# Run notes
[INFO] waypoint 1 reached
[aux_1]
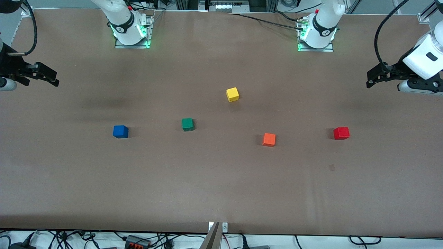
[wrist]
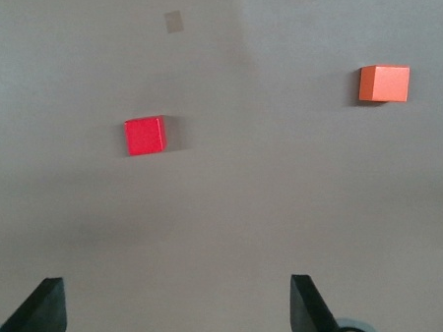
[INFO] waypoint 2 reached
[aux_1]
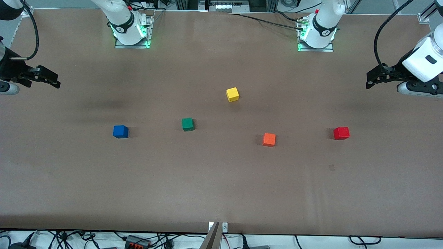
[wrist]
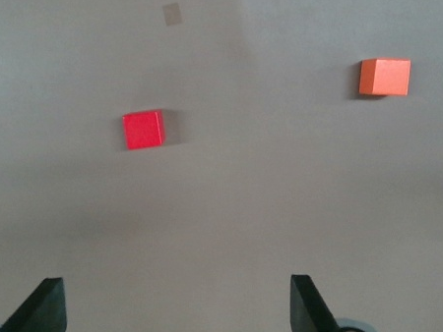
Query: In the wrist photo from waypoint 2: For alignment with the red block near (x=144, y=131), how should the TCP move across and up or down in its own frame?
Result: 7.4 centimeters left, 4.2 centimeters up
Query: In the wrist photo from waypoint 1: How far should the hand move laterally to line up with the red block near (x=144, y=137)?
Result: 7.5 centimeters left
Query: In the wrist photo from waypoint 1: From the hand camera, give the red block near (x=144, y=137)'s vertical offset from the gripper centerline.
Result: 3.3 centimeters up
